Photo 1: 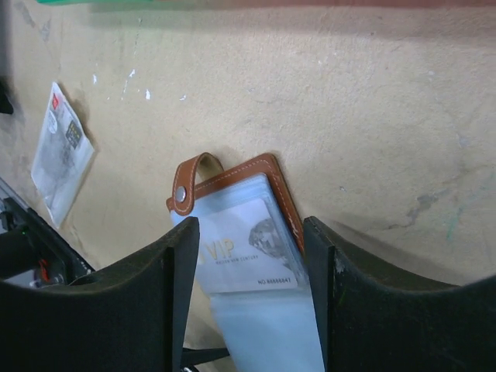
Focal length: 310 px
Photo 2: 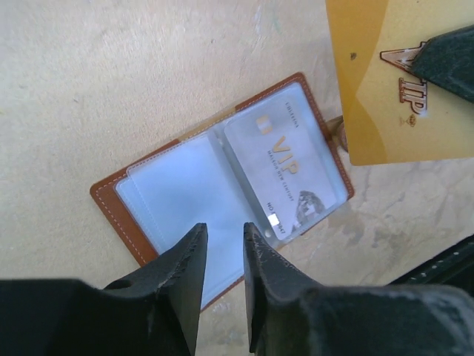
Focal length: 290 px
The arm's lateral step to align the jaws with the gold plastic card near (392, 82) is 70 mm right.
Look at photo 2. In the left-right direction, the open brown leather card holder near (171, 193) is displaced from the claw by 33 mm left.
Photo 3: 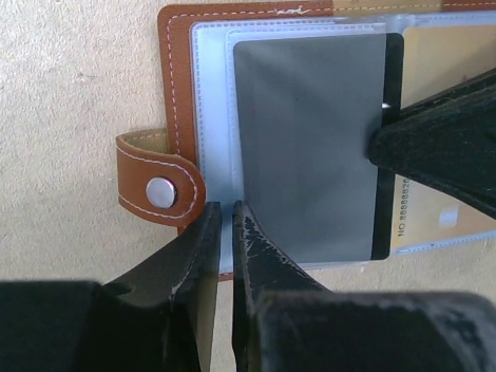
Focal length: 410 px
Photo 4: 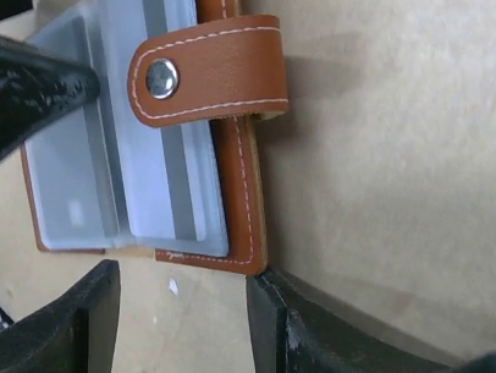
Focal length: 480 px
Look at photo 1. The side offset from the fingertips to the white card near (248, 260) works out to 2 mm left.
